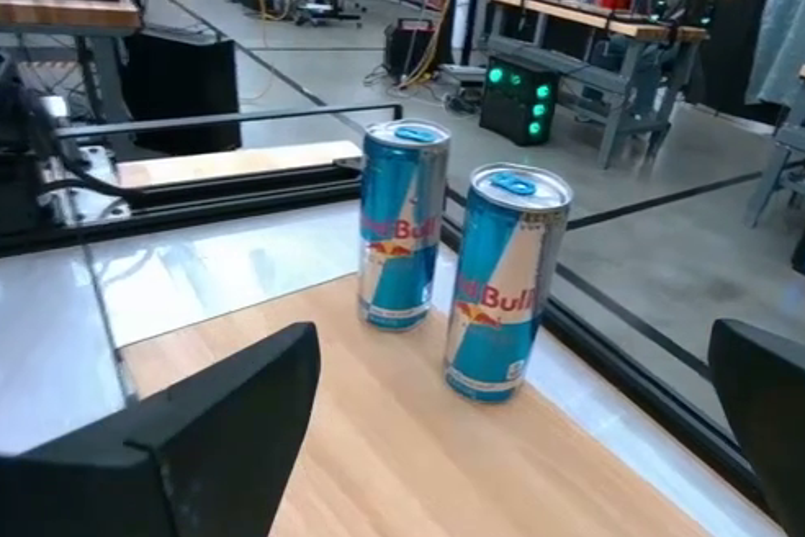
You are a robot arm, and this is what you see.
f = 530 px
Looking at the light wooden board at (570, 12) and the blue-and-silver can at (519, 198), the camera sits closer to the blue-and-silver can.
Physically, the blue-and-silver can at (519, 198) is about 0.5 feet in length.
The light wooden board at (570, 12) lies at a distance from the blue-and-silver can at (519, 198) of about 11.2 feet.
